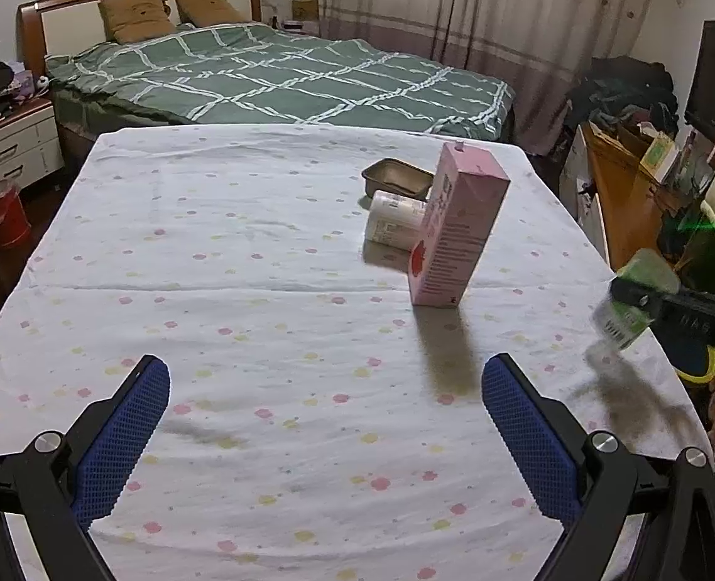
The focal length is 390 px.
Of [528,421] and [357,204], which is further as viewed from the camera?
[357,204]

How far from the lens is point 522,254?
395 mm

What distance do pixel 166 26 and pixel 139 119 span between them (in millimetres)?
1232

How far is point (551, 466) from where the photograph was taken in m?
0.073

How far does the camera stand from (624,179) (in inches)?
48.78

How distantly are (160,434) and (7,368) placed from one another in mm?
141

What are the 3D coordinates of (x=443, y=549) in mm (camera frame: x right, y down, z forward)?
(52, 148, 181)

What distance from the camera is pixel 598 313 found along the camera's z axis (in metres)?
0.276

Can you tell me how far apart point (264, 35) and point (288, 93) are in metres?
1.410

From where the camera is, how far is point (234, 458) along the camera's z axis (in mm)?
202

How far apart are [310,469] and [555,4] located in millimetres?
3295

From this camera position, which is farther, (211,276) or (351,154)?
(351,154)

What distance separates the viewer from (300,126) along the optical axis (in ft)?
1.643

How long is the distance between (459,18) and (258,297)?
3190 millimetres

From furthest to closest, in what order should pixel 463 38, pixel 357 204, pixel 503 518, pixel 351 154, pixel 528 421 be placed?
pixel 463 38 → pixel 351 154 → pixel 357 204 → pixel 503 518 → pixel 528 421

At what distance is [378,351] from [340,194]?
21.4cm

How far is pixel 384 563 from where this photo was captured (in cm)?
17.2

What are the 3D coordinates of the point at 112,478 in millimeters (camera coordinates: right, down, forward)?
(-54, 45, 68)

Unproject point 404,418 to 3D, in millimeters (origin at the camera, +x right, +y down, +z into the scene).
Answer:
(31, 83, 242)

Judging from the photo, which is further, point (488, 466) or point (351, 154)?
point (351, 154)

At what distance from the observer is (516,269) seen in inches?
14.74

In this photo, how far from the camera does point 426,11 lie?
2535 mm

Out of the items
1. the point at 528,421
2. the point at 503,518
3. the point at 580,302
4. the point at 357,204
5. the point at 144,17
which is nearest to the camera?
the point at 528,421
